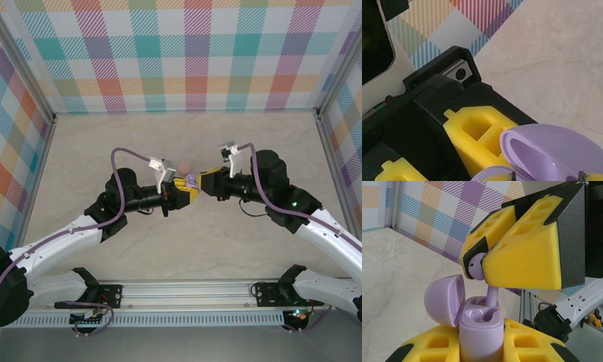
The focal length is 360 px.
Quick one: depth of pixel [536, 160], in mm?
~113 mm
Taking pixel [536, 179] as the closer one, how much farther is pixel [373, 124], in mm?
~36 mm
How far into the scene is pixel [494, 154], counting from the camera, in mm?
~135 mm
How far apart, point to point, are pixel [502, 124] and pixel [373, 124], in mm?
~51 mm
Is pixel [368, 164] in excess of 100 mm from the lens?
yes
